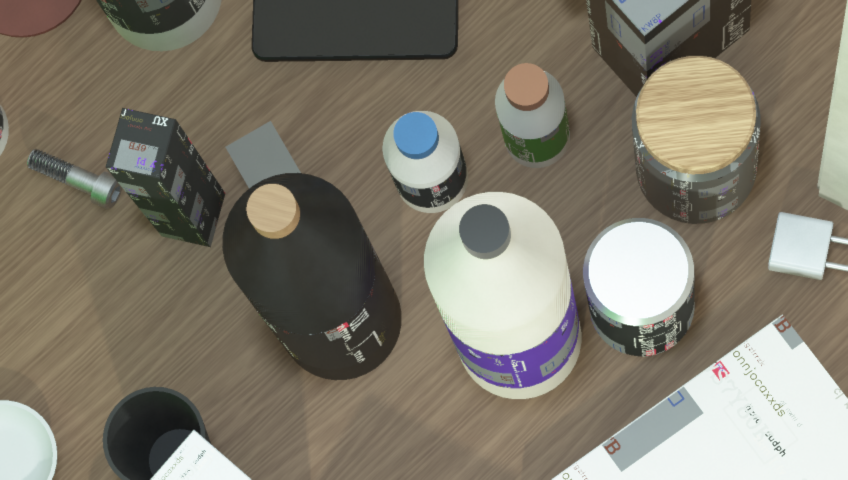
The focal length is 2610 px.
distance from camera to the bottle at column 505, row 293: 1.59 m
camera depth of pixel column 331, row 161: 1.89 m
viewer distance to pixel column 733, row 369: 1.79 m
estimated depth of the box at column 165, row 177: 1.72 m
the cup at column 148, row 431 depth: 1.83 m
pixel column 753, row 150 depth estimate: 1.75 m
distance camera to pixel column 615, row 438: 1.79 m
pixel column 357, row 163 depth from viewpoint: 1.89 m
